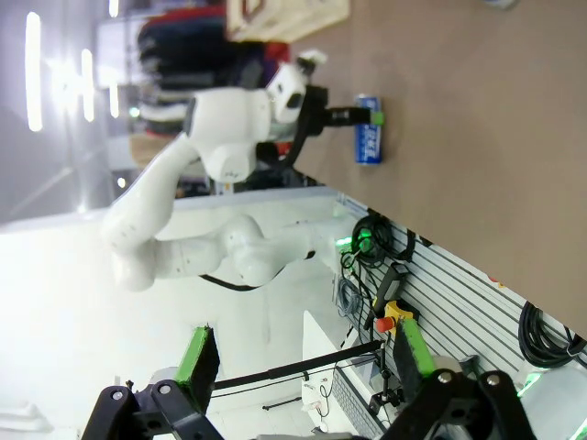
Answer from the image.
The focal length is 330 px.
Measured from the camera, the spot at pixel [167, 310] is 158.2 cm away.
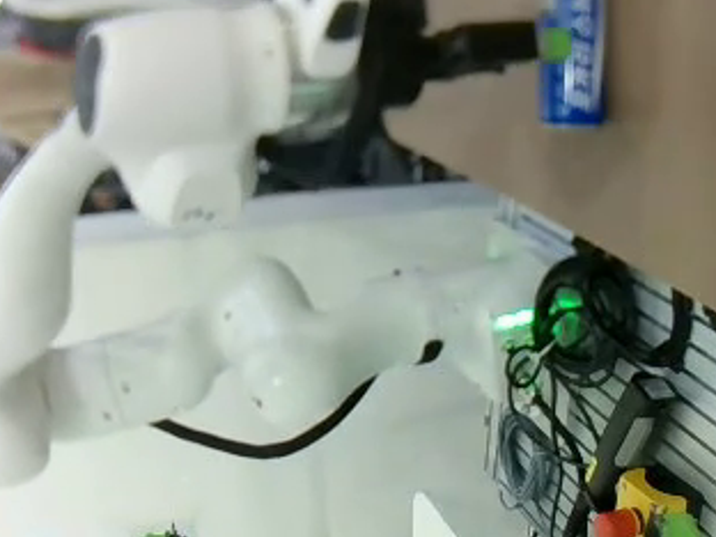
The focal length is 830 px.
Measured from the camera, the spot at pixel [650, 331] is 76.6 cm away.
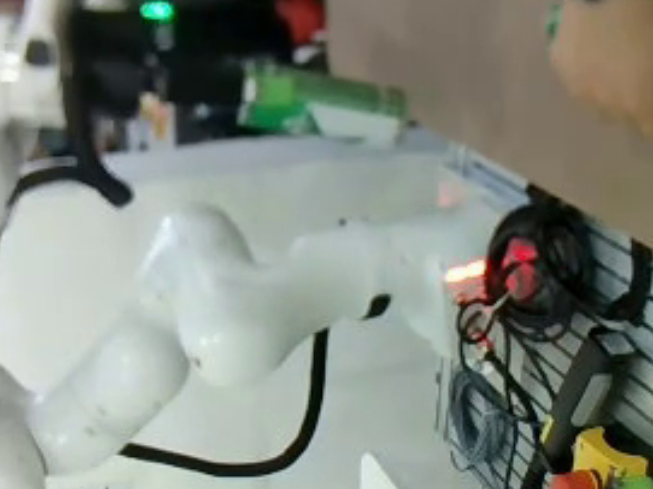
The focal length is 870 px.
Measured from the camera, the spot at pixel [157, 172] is 150.8 cm away.
